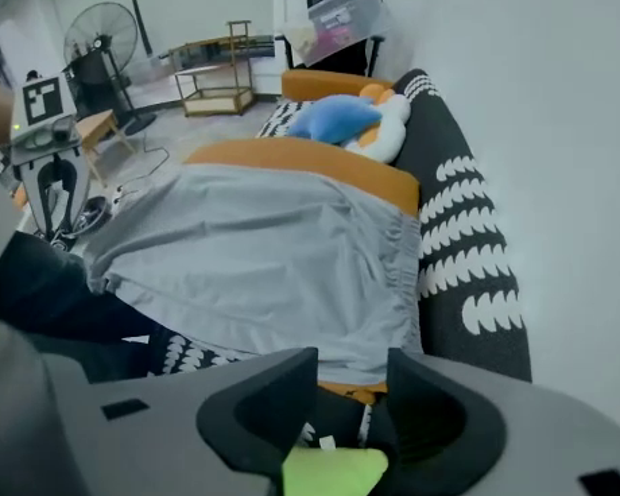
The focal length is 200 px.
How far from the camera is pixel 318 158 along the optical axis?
1.056ft

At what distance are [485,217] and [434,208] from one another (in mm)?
96

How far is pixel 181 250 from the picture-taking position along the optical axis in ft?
0.697

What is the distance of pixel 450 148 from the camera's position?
1.043 feet

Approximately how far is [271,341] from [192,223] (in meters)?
0.160

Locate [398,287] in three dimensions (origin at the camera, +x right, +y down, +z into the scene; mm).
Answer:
(84, 39, 180)

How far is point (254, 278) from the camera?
0.652ft

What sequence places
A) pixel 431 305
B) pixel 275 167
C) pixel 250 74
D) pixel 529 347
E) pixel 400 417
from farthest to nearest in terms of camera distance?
pixel 250 74 > pixel 275 167 > pixel 431 305 > pixel 529 347 > pixel 400 417

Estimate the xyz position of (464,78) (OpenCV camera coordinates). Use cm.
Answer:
(35.6, -43.5, 32.5)

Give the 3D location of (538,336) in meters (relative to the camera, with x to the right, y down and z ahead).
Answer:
(0.238, 0.098, 0.121)

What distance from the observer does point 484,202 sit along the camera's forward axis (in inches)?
9.03

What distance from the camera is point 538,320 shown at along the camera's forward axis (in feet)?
0.415

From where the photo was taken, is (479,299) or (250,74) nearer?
(479,299)

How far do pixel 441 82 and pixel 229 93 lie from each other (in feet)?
6.000

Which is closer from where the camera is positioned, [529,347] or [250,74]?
[529,347]

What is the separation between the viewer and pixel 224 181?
247 millimetres

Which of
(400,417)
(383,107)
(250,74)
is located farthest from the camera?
(250,74)

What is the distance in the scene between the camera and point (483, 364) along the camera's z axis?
147 millimetres

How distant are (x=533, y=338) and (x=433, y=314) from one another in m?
0.129

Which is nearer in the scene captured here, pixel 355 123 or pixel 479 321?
pixel 479 321

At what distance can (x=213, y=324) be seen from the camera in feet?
0.615

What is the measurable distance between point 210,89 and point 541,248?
2.510 metres

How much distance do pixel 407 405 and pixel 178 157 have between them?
1895 millimetres
